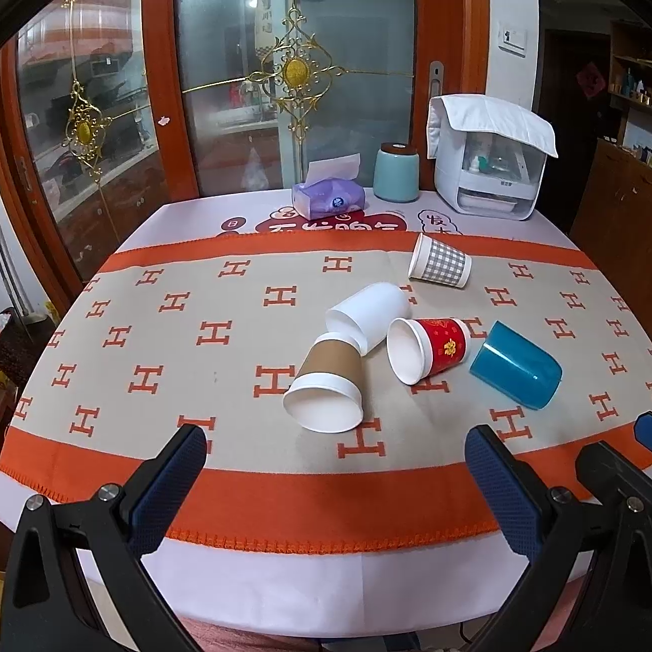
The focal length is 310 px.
### Looking through the camera, which side of the blue plastic cup at (510, 363) does the purple tissue pack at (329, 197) sit on, left or right?
Left

### Should the camera pan right to bring the grey checked paper cup at (440, 263) to the centre of the shot?
Yes

### Is the claim 'the purple tissue pack is nearer the camera than the white plastic cup at (365, 315)' true?
No

### Nudging the blue plastic cup at (510, 363) so it sits nearer the image's vertical centre line means moving it which way, left or right?
Left

### If you numbered the brown-sleeved paper cup at (323, 399) and the grey checked paper cup at (440, 263) from left to right, which would get number 1: the grey checked paper cup at (440, 263) or the brown-sleeved paper cup at (323, 399)?
The brown-sleeved paper cup

### If the picture loses rows of pixels from its top, does the white plastic cup at (365, 315) outlast the purple tissue pack?
Yes

